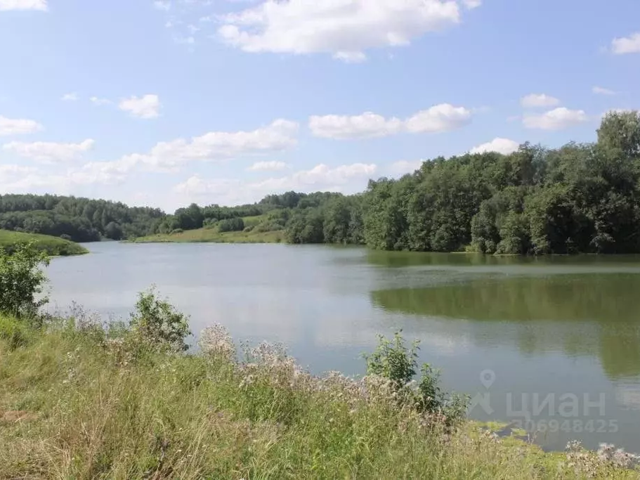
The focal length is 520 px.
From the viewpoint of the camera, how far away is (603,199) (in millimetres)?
54394

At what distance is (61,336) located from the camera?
27.5 feet

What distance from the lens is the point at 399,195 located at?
7340 cm

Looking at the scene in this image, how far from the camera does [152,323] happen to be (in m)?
10.9

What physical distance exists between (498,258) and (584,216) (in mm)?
11482

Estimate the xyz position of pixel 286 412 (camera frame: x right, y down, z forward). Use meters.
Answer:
(-0.32, 1.67, 5.08)

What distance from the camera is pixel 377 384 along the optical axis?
5.61 metres

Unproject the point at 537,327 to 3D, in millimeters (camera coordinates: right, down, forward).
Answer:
(7438, 3008, 17825)

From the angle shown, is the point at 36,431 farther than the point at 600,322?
No

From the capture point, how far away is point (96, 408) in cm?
364

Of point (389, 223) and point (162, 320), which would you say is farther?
point (389, 223)

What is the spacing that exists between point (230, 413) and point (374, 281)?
94.4ft

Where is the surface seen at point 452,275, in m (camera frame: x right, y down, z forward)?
(9.05, 2.39, 35.48)

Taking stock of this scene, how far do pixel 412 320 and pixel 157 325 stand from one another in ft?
35.8

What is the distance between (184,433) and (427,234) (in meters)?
64.9

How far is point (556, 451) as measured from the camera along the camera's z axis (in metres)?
8.05

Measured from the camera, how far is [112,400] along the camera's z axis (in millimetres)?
3758

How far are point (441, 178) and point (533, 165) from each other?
11.0 metres

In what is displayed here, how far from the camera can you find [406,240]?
7027cm

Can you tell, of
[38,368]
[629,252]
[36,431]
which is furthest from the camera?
[629,252]

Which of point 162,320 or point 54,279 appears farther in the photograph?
point 54,279

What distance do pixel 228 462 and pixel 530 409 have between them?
8.44 m

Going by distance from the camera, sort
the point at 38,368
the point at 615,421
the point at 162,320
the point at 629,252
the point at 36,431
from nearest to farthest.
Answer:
1. the point at 36,431
2. the point at 38,368
3. the point at 615,421
4. the point at 162,320
5. the point at 629,252
